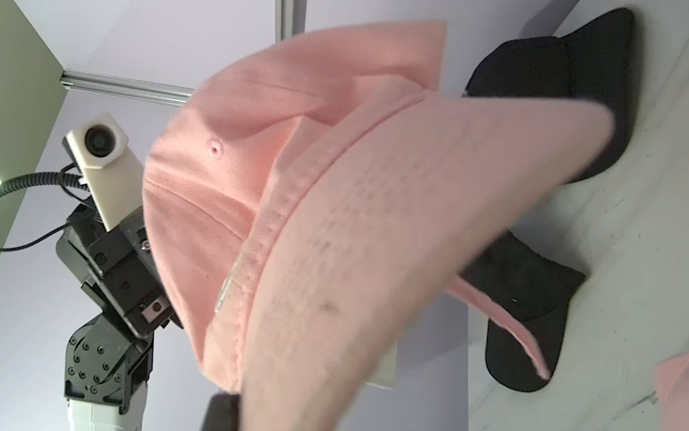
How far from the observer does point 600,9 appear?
0.561 meters

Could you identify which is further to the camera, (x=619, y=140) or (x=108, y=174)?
(x=619, y=140)

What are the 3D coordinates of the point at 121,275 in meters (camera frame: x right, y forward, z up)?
(-0.157, 0.275, -0.040)

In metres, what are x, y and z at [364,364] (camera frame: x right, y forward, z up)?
(0.002, 0.077, -0.023)

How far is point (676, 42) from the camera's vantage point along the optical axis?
1.472ft

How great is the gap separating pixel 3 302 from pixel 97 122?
2.384 feet

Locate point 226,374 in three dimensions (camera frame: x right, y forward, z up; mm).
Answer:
(-34, 118, -42)

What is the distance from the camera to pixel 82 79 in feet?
2.807

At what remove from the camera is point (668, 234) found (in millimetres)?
432

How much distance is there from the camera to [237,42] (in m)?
0.737

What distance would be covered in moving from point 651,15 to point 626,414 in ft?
1.140

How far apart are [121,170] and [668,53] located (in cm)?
49.2

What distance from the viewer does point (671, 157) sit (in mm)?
440

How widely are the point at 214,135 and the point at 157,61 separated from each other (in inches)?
29.19

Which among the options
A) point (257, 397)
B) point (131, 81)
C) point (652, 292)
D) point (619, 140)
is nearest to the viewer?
point (257, 397)

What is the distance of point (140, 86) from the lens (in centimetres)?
85.4

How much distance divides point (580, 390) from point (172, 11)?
747mm

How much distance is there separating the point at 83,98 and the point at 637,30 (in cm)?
94.8

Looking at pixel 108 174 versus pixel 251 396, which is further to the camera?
pixel 108 174

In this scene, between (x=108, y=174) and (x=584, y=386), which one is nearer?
(x=108, y=174)

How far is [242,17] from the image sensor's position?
2.241 feet

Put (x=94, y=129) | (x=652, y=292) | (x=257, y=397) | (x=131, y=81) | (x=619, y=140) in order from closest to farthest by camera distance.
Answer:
(x=257, y=397)
(x=94, y=129)
(x=652, y=292)
(x=619, y=140)
(x=131, y=81)

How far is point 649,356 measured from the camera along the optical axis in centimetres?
43.7
